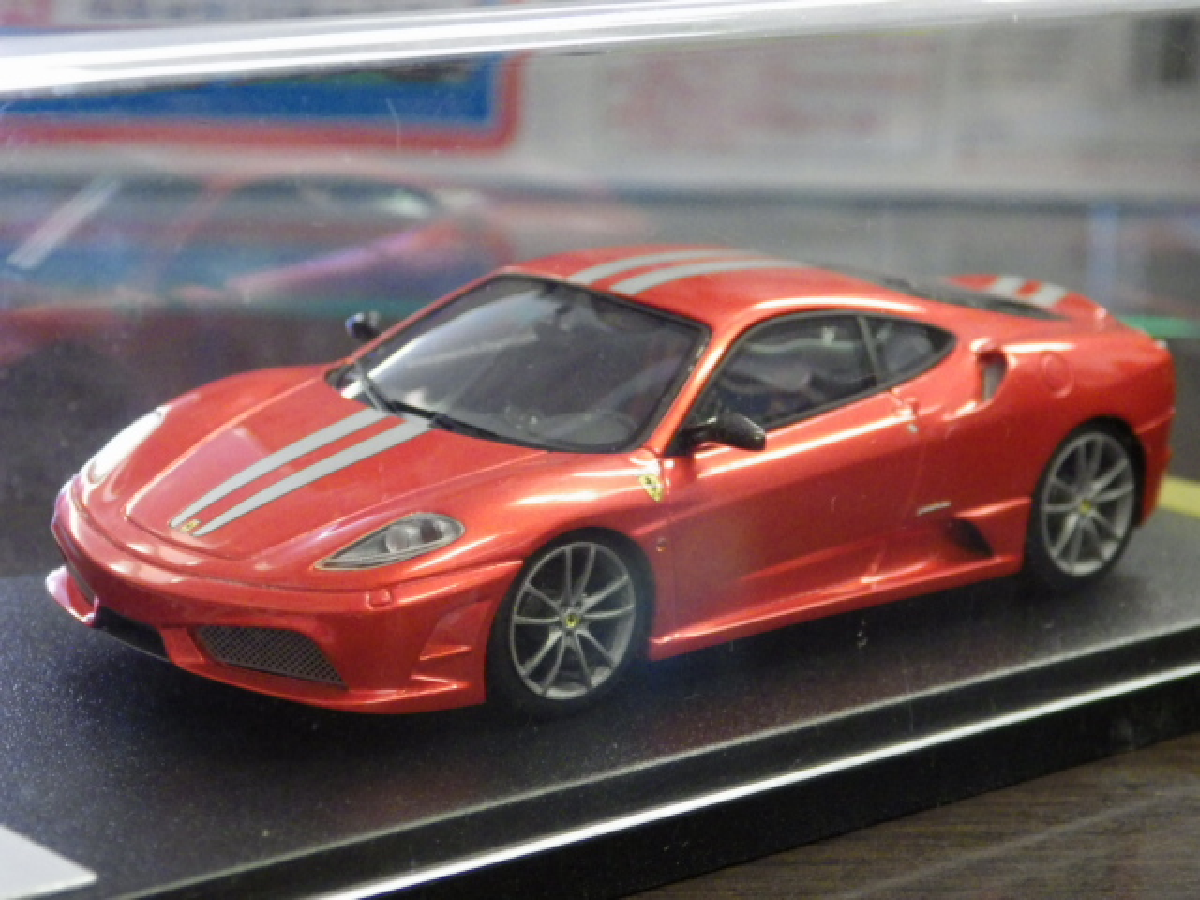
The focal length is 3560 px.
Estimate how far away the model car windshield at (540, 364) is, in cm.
28.5
